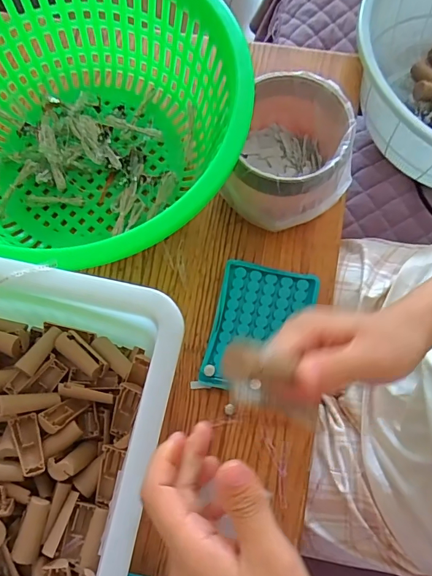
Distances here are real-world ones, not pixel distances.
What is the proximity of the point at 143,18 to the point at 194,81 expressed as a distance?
0.271 ft

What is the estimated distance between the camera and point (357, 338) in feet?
0.779

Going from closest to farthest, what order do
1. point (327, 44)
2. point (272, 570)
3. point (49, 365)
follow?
point (272, 570), point (49, 365), point (327, 44)

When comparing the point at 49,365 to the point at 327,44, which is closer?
the point at 49,365

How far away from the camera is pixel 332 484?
40.6 centimetres

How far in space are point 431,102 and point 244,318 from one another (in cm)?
39.3

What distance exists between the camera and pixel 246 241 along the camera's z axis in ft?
1.555

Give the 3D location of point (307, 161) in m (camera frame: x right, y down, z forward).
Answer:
(0.092, -0.128, 0.475)

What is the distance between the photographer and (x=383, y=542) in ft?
1.296

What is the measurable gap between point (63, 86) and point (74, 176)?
0.400ft

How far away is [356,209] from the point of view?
59.0 cm

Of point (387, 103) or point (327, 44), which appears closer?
point (387, 103)

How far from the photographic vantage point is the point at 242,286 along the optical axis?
1.443 feet

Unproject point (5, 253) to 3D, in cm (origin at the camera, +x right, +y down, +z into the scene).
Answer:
(-16.6, -2.6, 33.0)

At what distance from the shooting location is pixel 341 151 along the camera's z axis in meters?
0.410

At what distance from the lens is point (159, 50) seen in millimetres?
494

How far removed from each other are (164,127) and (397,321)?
360 millimetres

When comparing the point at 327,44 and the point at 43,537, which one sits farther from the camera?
the point at 327,44

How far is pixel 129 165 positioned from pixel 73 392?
253 mm

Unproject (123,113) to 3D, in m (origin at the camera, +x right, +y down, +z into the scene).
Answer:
(-0.108, -0.194, 0.507)

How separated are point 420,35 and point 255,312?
496 mm

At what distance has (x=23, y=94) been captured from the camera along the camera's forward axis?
0.509 meters

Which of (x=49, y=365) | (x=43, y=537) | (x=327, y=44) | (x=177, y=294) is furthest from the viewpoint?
(x=327, y=44)
